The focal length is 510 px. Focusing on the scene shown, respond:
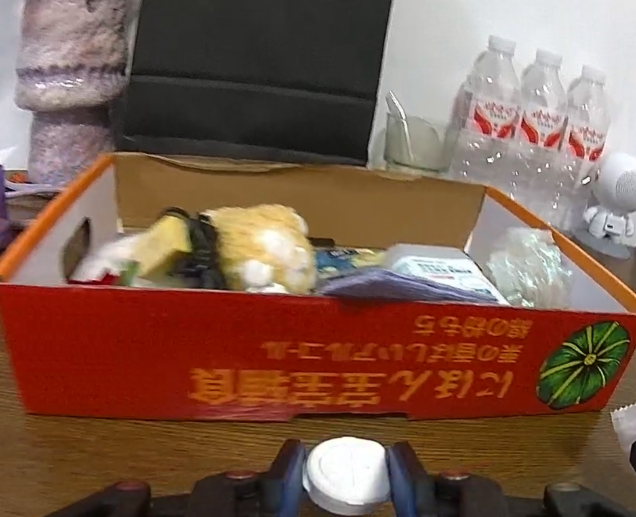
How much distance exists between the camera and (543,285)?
293mm

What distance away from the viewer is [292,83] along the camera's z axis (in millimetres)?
482

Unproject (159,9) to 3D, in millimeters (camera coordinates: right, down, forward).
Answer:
(-161, -255, 453)

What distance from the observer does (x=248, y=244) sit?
25.4cm

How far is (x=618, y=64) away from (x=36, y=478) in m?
0.734

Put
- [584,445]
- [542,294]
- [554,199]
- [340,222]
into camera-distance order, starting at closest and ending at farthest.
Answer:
1. [584,445]
2. [542,294]
3. [340,222]
4. [554,199]

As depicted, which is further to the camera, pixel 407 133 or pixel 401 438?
pixel 407 133

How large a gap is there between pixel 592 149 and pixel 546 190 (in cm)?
8.2

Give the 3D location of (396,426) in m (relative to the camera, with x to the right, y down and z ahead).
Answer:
(0.038, 0.082, 0.236)

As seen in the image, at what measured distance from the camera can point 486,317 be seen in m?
0.215

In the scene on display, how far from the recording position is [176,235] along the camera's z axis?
25.5 cm

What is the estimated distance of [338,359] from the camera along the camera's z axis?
21.3cm

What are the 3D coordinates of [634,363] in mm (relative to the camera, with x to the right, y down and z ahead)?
(241, 73, 327)

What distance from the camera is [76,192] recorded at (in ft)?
0.956

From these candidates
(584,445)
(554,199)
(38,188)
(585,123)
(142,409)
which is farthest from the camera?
(554,199)

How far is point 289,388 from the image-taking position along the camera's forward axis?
0.714 ft

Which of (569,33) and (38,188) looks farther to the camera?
(569,33)

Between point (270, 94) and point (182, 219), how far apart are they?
0.874ft

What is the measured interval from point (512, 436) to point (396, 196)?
0.792 feet

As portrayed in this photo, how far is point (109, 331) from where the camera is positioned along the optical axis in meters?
0.192

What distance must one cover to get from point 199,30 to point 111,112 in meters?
0.154

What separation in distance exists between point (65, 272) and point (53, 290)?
0.328 feet

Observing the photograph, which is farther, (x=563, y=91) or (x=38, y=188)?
(x=563, y=91)
